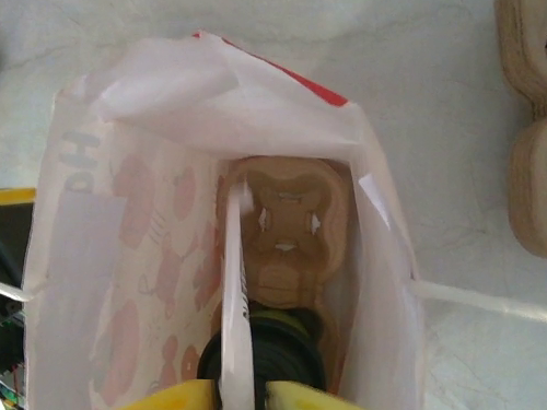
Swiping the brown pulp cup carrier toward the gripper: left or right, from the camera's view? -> left
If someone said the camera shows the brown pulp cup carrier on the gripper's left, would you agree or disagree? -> disagree
